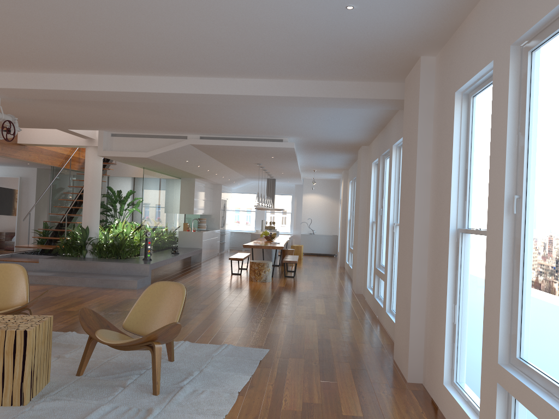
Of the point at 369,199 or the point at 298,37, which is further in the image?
the point at 369,199

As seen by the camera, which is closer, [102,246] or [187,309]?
[187,309]

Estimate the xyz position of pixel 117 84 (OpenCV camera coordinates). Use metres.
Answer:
(-1.73, -1.33, 5.18)

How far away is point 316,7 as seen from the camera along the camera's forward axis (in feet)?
10.8

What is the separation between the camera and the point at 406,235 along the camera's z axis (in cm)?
445

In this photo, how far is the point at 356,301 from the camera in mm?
8030

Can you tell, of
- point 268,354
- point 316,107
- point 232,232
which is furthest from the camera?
point 232,232

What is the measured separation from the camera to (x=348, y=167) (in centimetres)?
1285

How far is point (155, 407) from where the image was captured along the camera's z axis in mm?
3324

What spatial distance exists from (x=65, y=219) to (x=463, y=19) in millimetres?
9764

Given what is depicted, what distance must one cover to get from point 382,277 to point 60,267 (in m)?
5.95

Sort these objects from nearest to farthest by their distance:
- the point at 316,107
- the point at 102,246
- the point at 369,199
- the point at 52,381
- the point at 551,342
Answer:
the point at 551,342, the point at 52,381, the point at 316,107, the point at 369,199, the point at 102,246

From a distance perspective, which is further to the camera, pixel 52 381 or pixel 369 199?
pixel 369 199

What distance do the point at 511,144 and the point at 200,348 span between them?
352cm

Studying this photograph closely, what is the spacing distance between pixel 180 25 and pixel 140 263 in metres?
5.98

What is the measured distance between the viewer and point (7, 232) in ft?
42.3

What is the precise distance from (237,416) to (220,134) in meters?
5.69

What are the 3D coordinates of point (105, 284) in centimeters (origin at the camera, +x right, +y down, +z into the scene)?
(-298, 128, 828)

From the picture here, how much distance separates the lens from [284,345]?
16.8ft

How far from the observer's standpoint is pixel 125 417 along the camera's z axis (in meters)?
3.18

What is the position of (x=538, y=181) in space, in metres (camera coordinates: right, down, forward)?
(1.25, -0.14, 2.34)

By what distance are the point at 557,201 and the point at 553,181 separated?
9cm

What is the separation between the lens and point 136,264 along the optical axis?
29.1 ft
